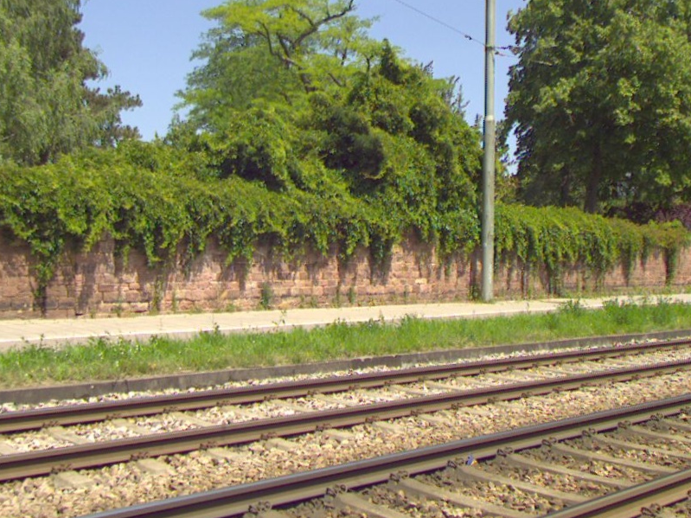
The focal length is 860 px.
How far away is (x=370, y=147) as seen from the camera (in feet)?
67.4

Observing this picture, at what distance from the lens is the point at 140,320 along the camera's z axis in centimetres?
1478

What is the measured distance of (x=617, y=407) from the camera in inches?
364

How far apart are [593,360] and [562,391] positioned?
359 cm

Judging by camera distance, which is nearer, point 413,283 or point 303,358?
point 303,358

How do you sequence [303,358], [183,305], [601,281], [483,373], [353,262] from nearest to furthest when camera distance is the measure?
1. [303,358]
2. [483,373]
3. [183,305]
4. [353,262]
5. [601,281]

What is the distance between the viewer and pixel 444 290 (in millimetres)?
23147

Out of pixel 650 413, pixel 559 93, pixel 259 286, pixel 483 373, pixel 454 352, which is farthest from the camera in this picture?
pixel 559 93

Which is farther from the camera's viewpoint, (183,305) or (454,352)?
(183,305)

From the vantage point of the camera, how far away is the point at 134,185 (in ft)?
51.0

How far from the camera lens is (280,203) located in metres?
18.2

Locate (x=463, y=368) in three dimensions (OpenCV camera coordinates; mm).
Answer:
(1561, 1418, 11691)

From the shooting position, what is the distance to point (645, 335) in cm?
1678

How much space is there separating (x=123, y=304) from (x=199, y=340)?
507cm

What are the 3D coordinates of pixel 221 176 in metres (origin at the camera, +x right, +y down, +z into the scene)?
(-2.77, -1.76, 18.93)

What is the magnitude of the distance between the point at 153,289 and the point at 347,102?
8228 mm

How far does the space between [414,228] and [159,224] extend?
8.13 metres

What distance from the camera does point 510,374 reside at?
11967 mm

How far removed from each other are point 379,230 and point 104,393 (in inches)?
495

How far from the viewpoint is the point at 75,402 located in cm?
831

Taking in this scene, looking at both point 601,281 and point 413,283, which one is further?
point 601,281

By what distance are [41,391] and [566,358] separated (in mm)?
8151

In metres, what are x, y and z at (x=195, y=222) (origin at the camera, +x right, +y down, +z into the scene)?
(-2.94, -0.68, 16.56)
